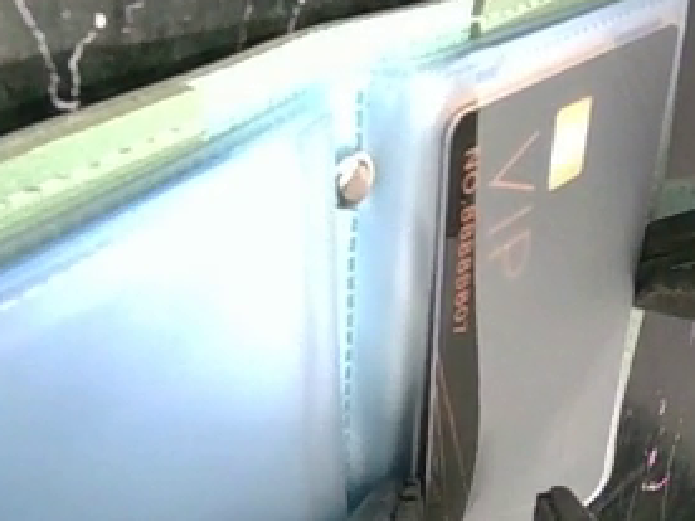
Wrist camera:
- what is distance between the spot at pixel (263,368) and the spot at pixel (273,210)
(Unit: cm) Reply in plain English.
- It comes to 1.7 centimeters.
- Calculate the distance from the spot at pixel (368,167) to the spot at pixel (431,446). (Unit: cm) Reply in plain English.
- Estimated: 4.1 centimeters.
- Tell me how far into the scene the spot at pixel (273,210) sits, measured from the camera. (Unit: cm) Reply in plain English.
- Somewhere near 10.8 centimeters.
- I want to know how far the spot at pixel (514,56) is from the camera. (Unit: cm) Reply in plain English.
- 13.0 centimeters or so.
- In this picture, how far from the camera is the spot at pixel (479,519)? (Unit: cm) Reply in plain English.
- Roughly 15.7 centimeters from the viewpoint.
- Report the depth value at the spot at pixel (449,245). (Unit: cm) Reply in plain English.
- Maybe 12.9 centimeters.
- Camera-to-spot at pixel (431,446) range? (Unit: cm) Reply in plain English.
- It's about 14.0 centimeters away.
- Depth of the spot at pixel (368,167) from the viewer? (Unit: cm) Reply in plain English.
- Looks like 11.9 centimeters.
